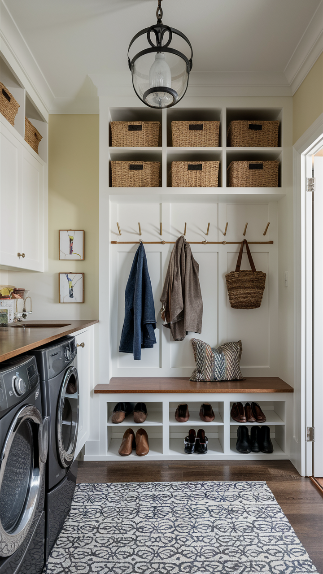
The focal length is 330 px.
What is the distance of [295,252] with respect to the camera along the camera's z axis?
2.31m

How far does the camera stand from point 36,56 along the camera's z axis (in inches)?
86.1

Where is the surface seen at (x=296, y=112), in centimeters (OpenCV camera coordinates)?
(97, -126, 240)

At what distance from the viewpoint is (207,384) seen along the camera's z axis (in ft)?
8.07

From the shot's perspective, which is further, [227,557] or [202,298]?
[202,298]

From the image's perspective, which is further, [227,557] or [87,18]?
[87,18]

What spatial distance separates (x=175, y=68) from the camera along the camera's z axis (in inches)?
62.1

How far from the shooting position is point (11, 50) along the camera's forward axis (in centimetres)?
204

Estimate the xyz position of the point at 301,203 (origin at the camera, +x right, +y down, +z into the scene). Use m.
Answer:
(0.94, -0.56, 2.24)

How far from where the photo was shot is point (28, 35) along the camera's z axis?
1998 mm

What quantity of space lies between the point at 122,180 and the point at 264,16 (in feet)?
4.23

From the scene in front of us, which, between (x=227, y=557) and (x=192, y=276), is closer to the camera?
(x=227, y=557)

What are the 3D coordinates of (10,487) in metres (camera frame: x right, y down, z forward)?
(-0.48, 0.64, 1.06)

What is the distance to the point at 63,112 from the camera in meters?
2.79

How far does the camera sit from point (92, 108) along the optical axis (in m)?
2.75

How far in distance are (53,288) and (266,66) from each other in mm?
2284

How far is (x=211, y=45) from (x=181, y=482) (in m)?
2.74

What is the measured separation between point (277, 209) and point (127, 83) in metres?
1.49

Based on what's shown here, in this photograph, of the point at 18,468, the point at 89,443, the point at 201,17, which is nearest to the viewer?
the point at 18,468

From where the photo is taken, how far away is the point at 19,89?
2.29m

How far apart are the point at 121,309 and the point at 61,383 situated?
116 cm

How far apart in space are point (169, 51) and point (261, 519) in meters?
2.34

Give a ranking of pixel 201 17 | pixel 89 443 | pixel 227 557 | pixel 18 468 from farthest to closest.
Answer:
pixel 89 443 > pixel 201 17 > pixel 227 557 > pixel 18 468
